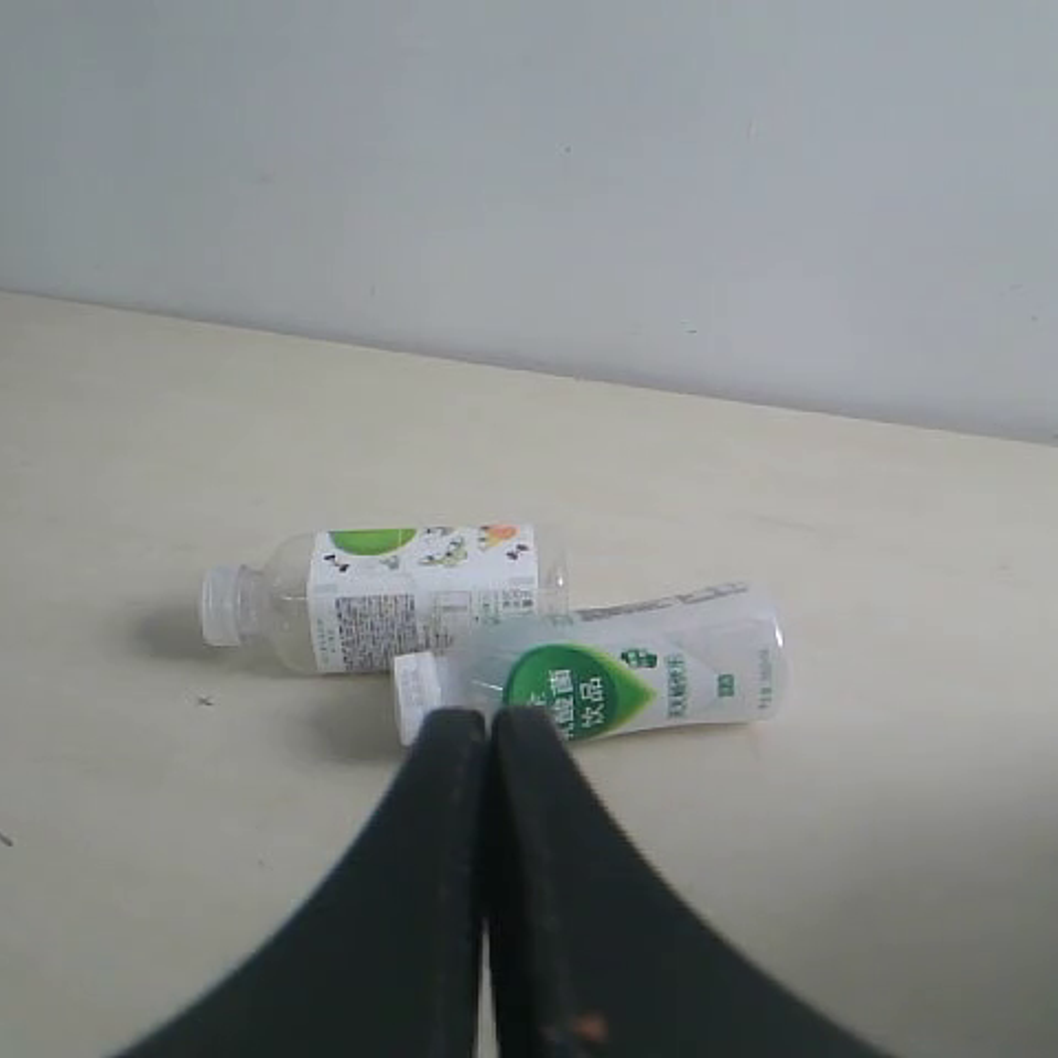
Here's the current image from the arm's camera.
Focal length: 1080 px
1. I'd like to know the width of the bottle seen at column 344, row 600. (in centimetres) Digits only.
7.0
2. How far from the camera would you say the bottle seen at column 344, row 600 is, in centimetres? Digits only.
52.4
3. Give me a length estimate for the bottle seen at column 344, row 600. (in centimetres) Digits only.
18.3
